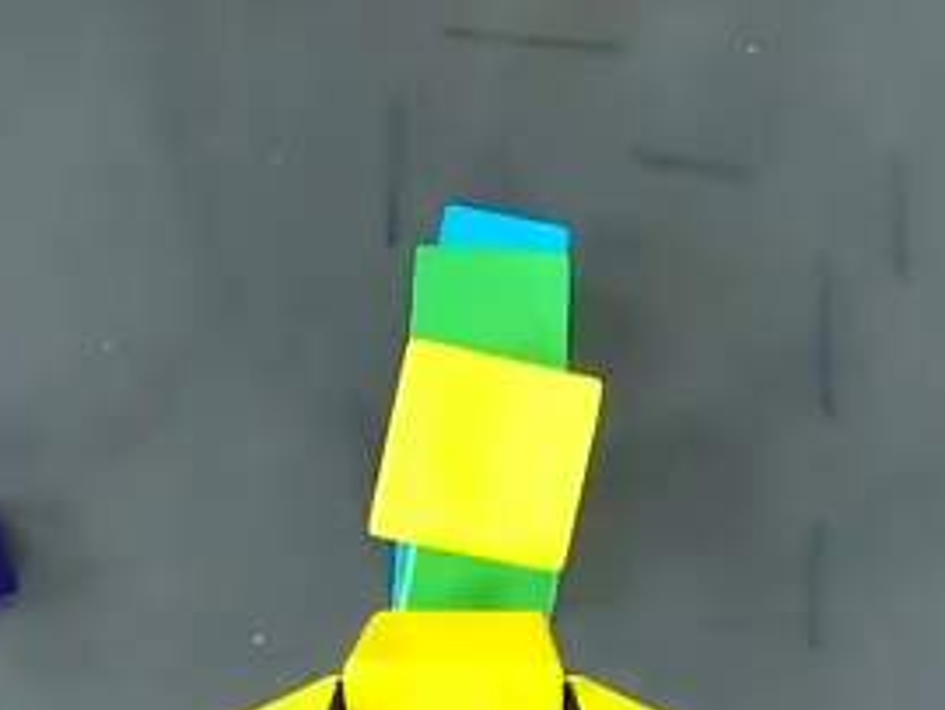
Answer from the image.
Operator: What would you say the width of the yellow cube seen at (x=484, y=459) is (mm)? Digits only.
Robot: 29
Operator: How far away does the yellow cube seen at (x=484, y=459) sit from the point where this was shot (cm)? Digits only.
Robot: 10.9
